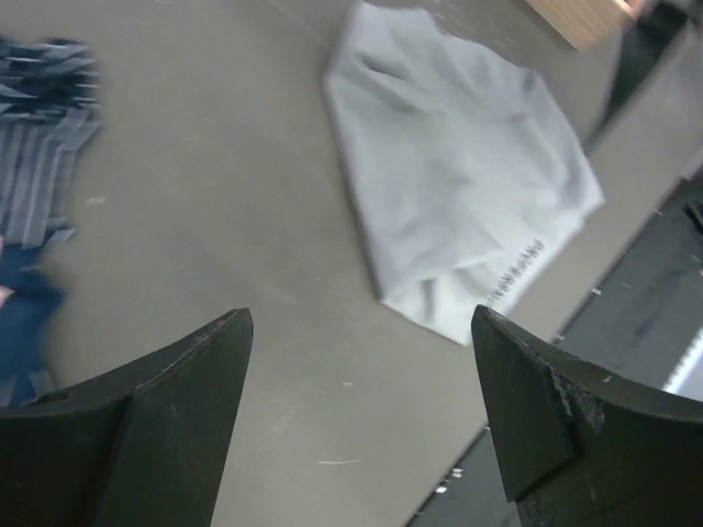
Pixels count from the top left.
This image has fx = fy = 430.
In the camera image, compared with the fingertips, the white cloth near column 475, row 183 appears higher.
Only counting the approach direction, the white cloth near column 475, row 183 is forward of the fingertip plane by 17 cm.
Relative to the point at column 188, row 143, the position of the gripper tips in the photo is lower.
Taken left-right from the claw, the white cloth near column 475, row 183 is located 8 cm right.
